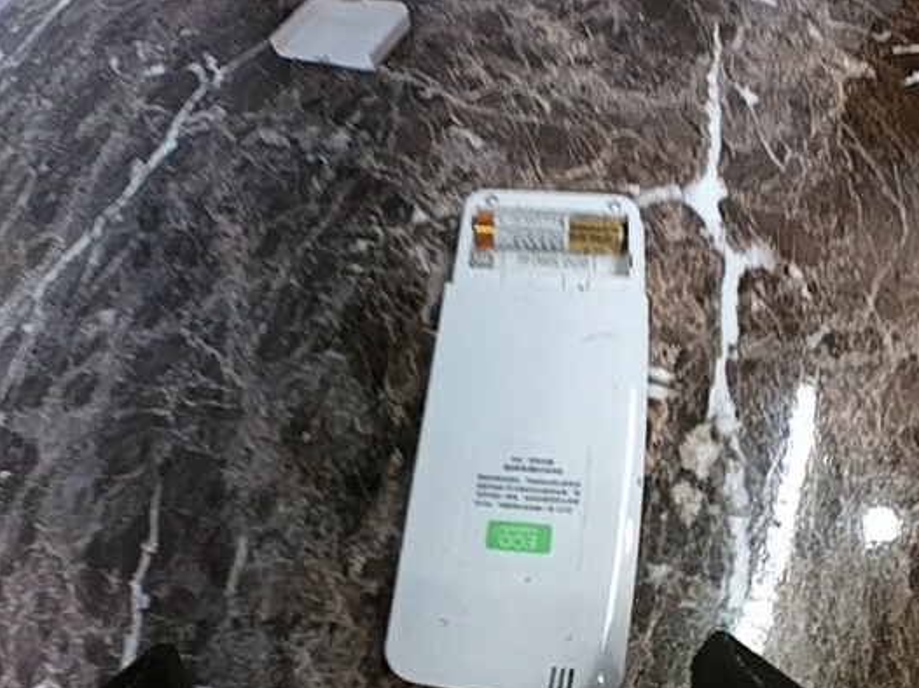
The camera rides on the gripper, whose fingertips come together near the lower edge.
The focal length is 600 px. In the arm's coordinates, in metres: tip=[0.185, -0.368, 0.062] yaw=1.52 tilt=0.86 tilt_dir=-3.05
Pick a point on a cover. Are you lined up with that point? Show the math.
Cover: pixel (339, 28)
Going straight down, the gripper lands at: (466, 667)
Error right in the picture ≈ -0.046 m
Error up in the picture ≈ 0.241 m
Picture right, in the arm's axes = (cos(yaw), sin(yaw)) = (cos(1.52), sin(1.52)) = (0.051, 0.999)
Picture up, in the arm's axes = (-sin(yaw), cos(yaw)) = (-0.999, 0.051)
Move = error right * picture right + error up * picture up = -0.046 * (0.051, 0.999) + 0.241 * (-0.999, 0.051) = (-0.243, -0.034) m
Target = tip + move = (0.185, -0.368) + (-0.243, -0.034) = (-0.058, -0.402) m
Length of the move = sqrt((-0.243)^2 + (-0.034)^2) = 0.245 m
Lined up (within 0.02 m)? 0.245 >= 0.02, so no
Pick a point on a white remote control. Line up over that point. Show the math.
White remote control: pixel (523, 502)
Going straight down, the gripper lands at: (466, 667)
Error right in the picture ≈ 0.014 m
Error up in the picture ≈ 0.038 m
Picture right, in the arm's axes = (cos(yaw), sin(yaw)) = (cos(1.52), sin(1.52)) = (0.051, 0.999)
Picture up, in the arm's axes = (-sin(yaw), cos(yaw)) = (-0.999, 0.051)
Move = error right * picture right + error up * picture up = 0.014 * (0.051, 0.999) + 0.038 * (-0.999, 0.051) = (-0.037, 0.016) m
Target = tip + move = (0.185, -0.368) + (-0.037, 0.016) = (0.148, -0.352) m
Length of the move = sqrt((-0.037)^2 + 0.016^2) = 0.040 m
Lined up to begin with (within 0.02 m)? 0.040 >= 0.02, so no
